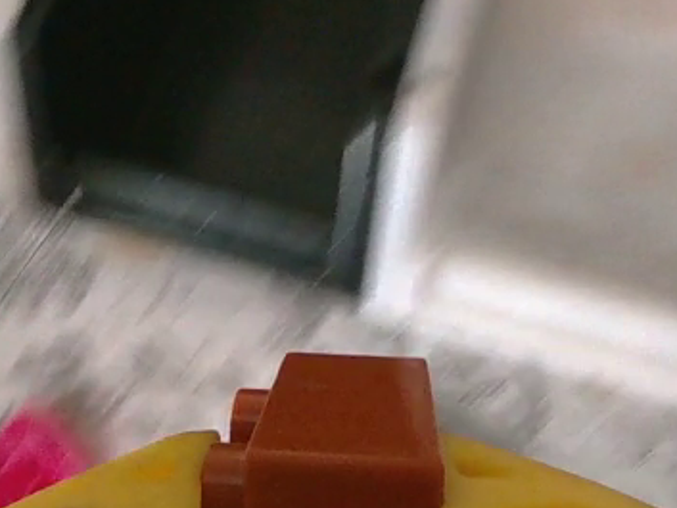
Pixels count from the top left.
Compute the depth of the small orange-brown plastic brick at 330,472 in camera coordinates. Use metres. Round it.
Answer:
0.07
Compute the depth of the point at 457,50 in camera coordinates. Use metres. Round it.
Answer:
0.20
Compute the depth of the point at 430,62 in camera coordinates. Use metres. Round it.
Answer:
0.20
